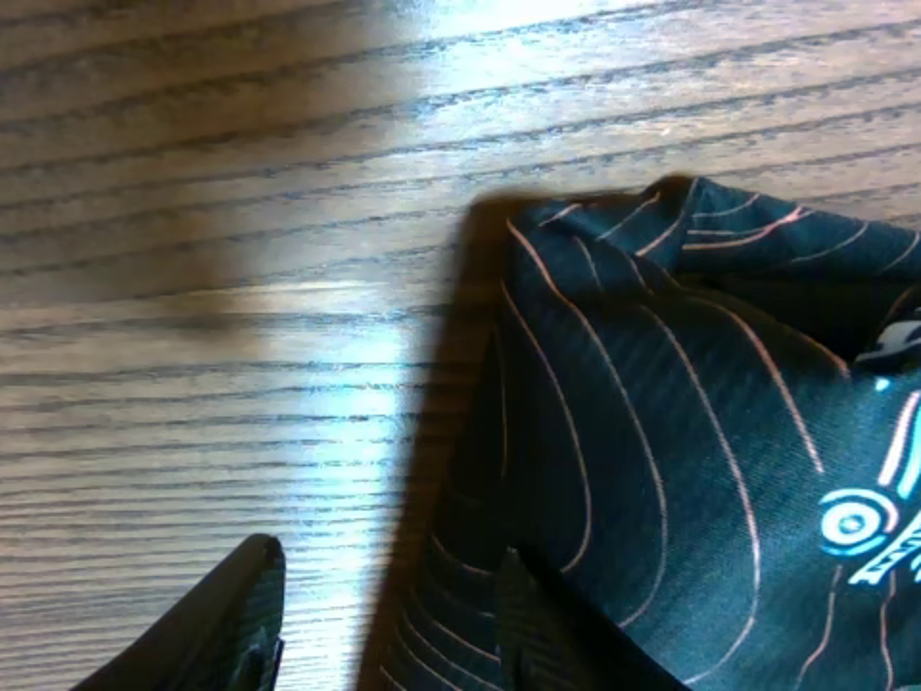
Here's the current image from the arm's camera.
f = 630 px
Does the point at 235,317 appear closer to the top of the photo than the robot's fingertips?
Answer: Yes.
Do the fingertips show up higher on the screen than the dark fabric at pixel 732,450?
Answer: No.
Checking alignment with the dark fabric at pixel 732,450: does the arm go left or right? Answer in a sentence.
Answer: Compared with the jaws, the dark fabric at pixel 732,450 is off to the right.
